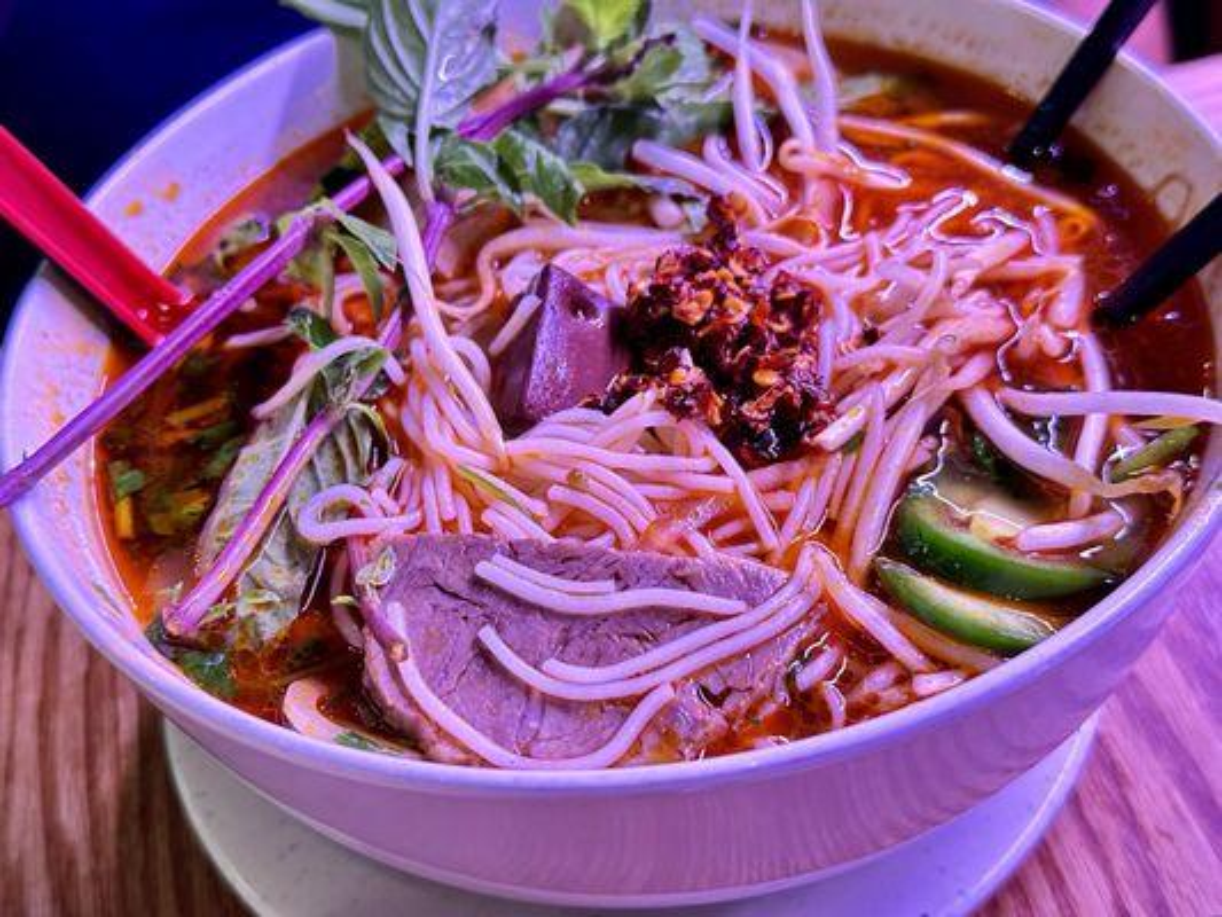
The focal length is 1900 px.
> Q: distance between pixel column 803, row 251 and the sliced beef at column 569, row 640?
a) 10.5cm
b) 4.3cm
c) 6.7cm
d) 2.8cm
a) 10.5cm
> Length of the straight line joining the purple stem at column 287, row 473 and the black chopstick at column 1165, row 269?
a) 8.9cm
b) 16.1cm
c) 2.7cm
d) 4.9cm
b) 16.1cm
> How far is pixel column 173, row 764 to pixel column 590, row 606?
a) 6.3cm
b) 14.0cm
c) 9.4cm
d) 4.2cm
c) 9.4cm
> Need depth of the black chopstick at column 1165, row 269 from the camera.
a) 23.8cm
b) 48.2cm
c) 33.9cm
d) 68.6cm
c) 33.9cm
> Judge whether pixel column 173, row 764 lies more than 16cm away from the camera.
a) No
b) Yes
b) Yes
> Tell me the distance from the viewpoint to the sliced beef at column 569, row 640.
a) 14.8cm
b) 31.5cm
b) 31.5cm
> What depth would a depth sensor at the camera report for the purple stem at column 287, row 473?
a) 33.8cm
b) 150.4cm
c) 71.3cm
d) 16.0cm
a) 33.8cm
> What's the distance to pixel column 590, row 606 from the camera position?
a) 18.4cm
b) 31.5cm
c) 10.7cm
b) 31.5cm
